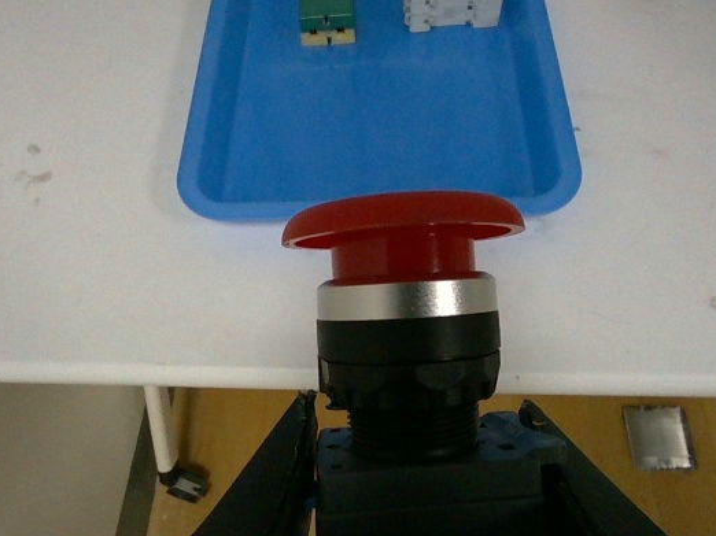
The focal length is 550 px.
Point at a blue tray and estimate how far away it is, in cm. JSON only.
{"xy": [443, 108], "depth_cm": 41.4}
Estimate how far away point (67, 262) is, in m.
0.375
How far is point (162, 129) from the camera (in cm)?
42.2
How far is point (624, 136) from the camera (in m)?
0.398
